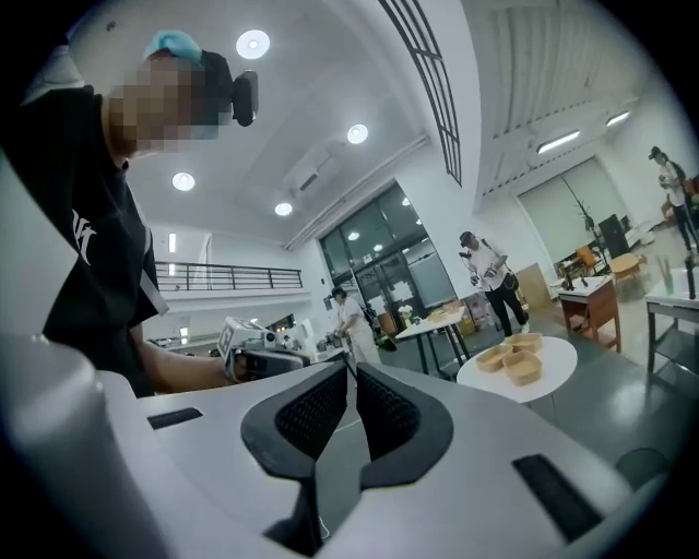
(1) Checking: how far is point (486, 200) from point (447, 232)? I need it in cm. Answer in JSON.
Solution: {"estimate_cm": 125.1}
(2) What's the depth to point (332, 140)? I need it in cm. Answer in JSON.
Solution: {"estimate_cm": 334.2}
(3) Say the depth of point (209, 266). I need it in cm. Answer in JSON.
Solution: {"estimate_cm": 370.8}
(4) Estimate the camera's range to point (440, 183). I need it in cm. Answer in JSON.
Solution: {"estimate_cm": 352.2}
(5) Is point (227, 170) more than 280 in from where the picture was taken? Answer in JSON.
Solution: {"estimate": false}
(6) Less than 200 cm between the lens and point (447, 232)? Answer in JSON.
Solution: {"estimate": false}
